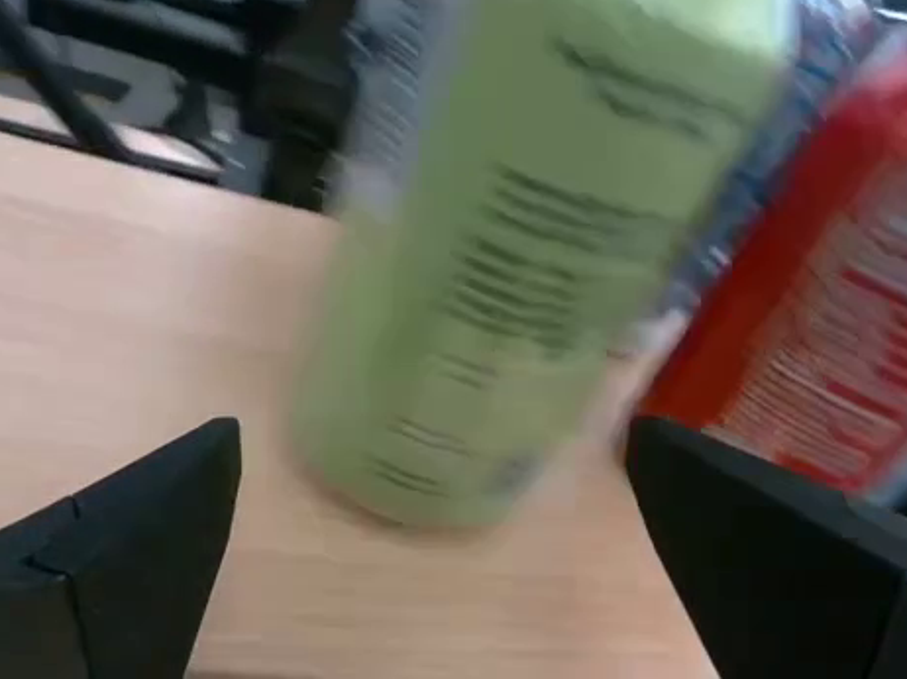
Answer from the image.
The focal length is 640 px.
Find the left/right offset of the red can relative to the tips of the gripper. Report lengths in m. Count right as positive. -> +0.091
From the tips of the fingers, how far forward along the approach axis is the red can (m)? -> 0.032
